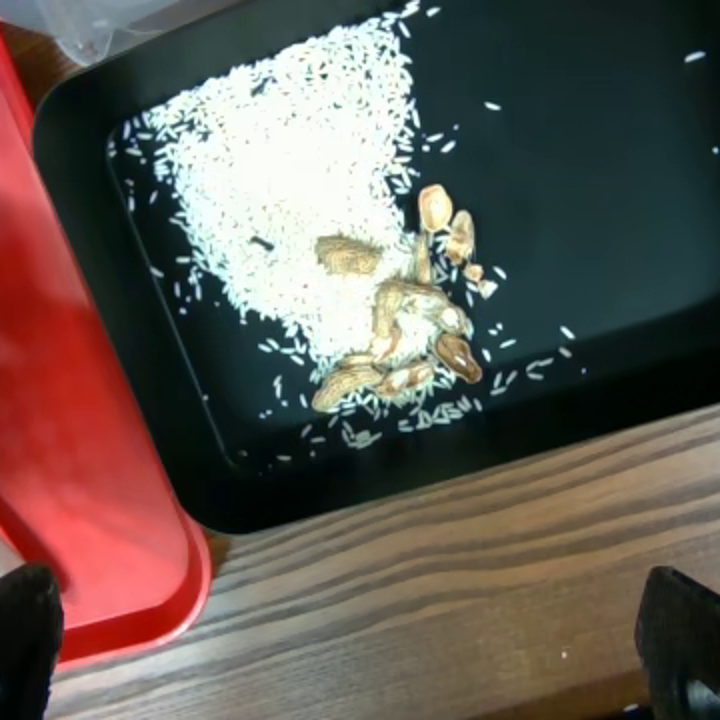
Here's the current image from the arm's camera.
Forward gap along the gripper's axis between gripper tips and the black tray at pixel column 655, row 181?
187 mm or so.
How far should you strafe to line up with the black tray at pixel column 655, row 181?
Estimate: 119 mm right.
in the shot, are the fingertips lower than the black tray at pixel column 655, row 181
Yes.
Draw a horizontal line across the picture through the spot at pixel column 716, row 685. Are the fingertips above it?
Yes.
